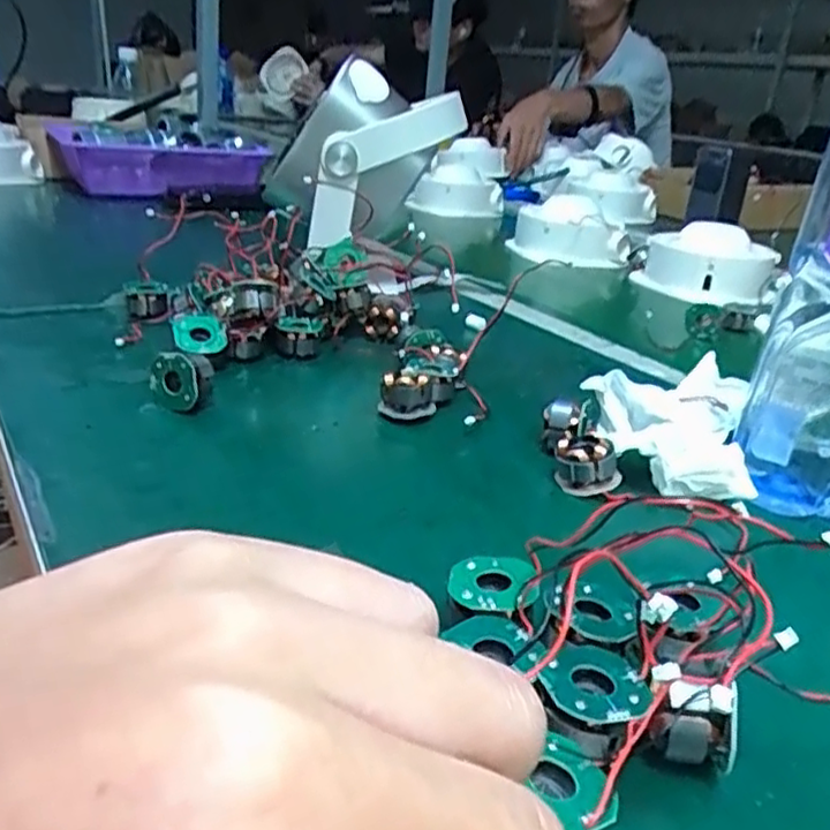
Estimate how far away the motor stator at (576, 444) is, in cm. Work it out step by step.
Edges: (561, 399), (596, 496)
Physical span ≈ 5.2 cm
Apparent span = √((596 - 561)² + (496 - 399)²) = 103 px
Focal length ≈ 750 px
Depth = focal length × physical span / apparent span = 750 × 5.2 / 103 = 37.9 cm
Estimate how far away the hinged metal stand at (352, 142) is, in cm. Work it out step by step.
Edges: (265, 199), (457, 94)
Physical span ≈ 18.0 cm
Apparent span = √((457 - 265)² + (199 - 94)²) = 219 px
Depth = focal length × physical span / apparent span = 750 × 18.0 / 219 = 61.6 cm
